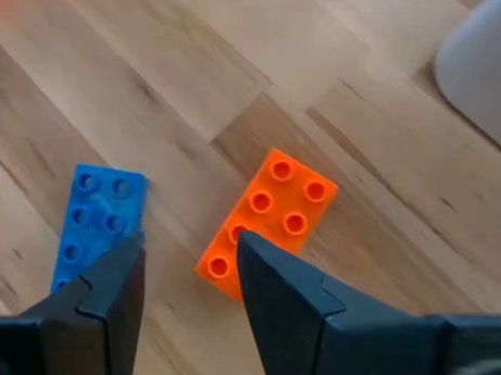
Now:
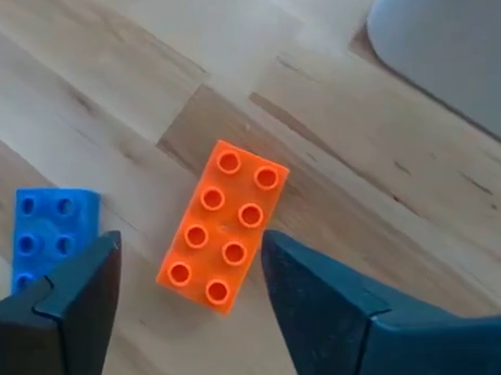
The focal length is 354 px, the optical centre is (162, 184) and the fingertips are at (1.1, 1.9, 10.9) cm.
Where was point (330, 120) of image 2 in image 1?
[383, 146]
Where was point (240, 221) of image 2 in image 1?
[284, 227]
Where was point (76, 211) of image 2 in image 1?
[129, 192]
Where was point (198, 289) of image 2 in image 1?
[235, 284]
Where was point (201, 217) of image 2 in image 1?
[247, 218]
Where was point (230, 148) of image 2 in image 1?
[285, 157]
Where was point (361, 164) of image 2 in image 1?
[407, 194]
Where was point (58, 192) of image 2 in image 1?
[114, 173]
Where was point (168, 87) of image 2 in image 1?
[230, 90]
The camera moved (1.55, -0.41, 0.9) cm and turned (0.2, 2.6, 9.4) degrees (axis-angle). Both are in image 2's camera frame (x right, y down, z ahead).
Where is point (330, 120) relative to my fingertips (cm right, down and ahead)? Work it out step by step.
In image 1: (383, 146)
Lens distortion: small
With the camera's turn undone = (383, 146) rotated by (-0.2, -2.6, -9.4) degrees = (353, 115)
Parallax in x = 353 - 330 = 23 px
Pixels from centre = 353 - 162 = 191 px
Depth = (focal length * move right - pixels from centre * move ahead) / parallax = (354 * 1.55 - 191 * 0.9) / 23 = (548.7 - 171.9) / 23 = 376.8 / 23 = 16.4 cm
Right of the camera = (x - centre x) * depth / focal length = (330 - 162) * 16.4 / 354 = 7.8 cm
Down from the camera = (y - centre y) * depth / focal length = (120 - 184) * 16.4 / 354 = -3.0 cm
From the fingertips = (right, down, depth) - fingertips = (7.8, -3.0, 16.4) - (1.1, 1.9, 10.9) = (6.7, -4.9, 5.5) cm
Between the fingers? no
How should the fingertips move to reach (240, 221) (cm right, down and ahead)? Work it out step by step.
In image 1: (284, 227)
Lens distortion: small
With the camera's turn undone = (284, 227) rotated by (-0.2, -2.6, -9.4) degrees = (272, 209)
Parallax in x = 272 - 240 = 32 px
Pixels from centre = 272 - 162 = 110 px
Depth = (focal length * move right - pixels from centre * move ahead) / parallax = (354 * 1.55 - 110 * 0.9) / 32 = (548.7 - 99) / 32 = 449.7 / 32 = 14.1 cm
Right of the camera = (x - centre x) * depth / focal length = (240 - 162) * 14.1 / 354 = 3.1 cm
Down from the camera = (y - centre y) * depth / focal length = (221 - 184) * 14.1 / 354 = 1.5 cm
From the fingertips = (right, down, depth) - fingertips = (3.1, 1.5, 14.1) - (1.1, 1.9, 10.9) = (2.0, -0.4, 3.2) cm
Between the fingers? no
